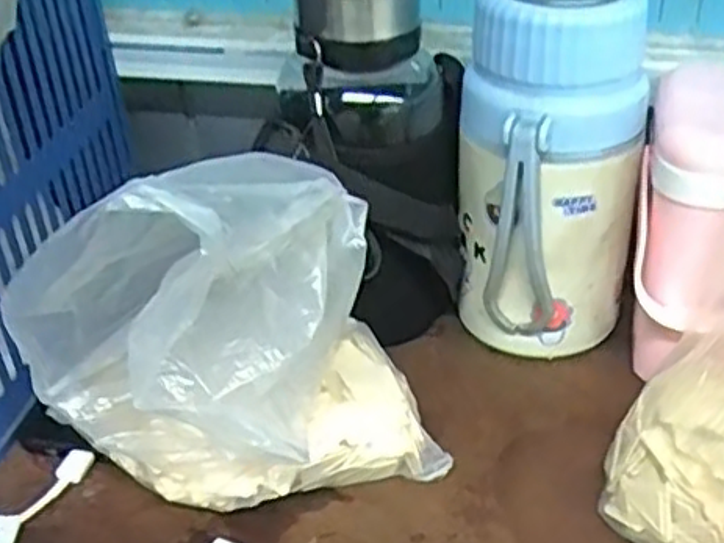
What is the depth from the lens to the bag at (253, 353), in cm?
37.1
